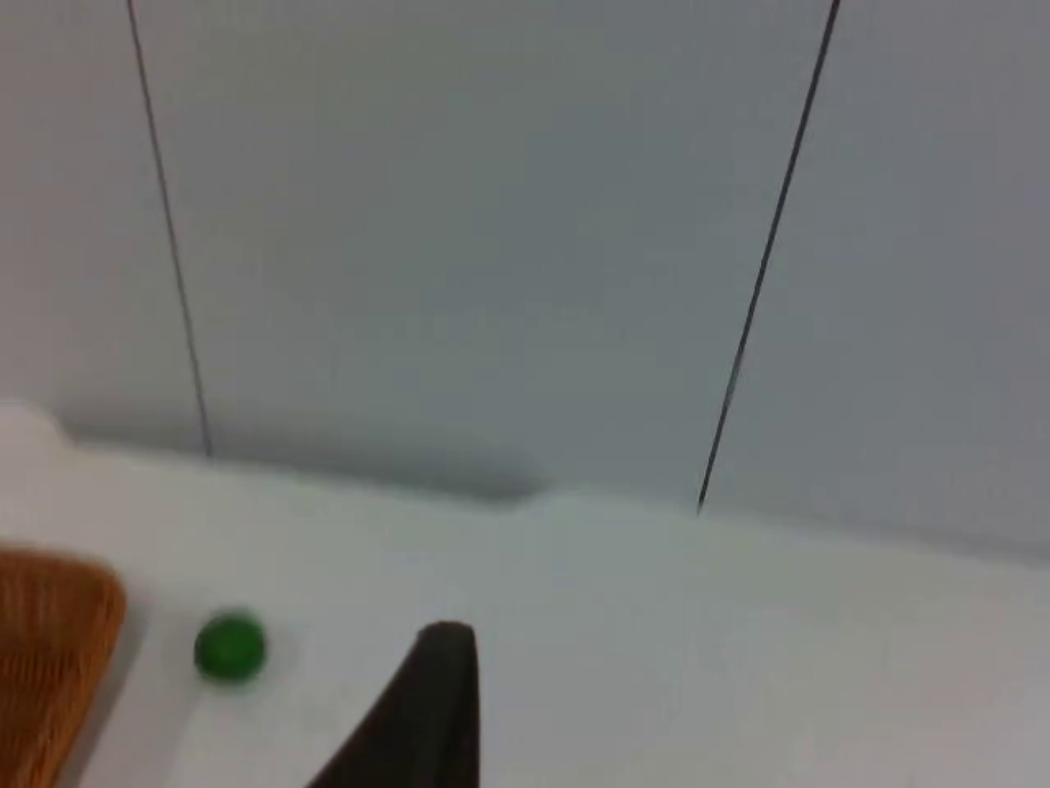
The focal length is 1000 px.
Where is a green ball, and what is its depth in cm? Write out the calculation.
Location: (227, 645)
Endpoints: (230, 609), (230, 683)
Span in the image = 683 - 609 = 74 px
Real span ~ 4.7 cm
Depth = focal length * real span / span in the image = 1000 * 4.7 / 74 = 63.5 cm
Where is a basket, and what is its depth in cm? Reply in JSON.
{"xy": [48, 655], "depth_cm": 63.5}
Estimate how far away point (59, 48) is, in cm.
61.6
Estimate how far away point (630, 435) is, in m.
0.75
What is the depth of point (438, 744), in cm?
8.5
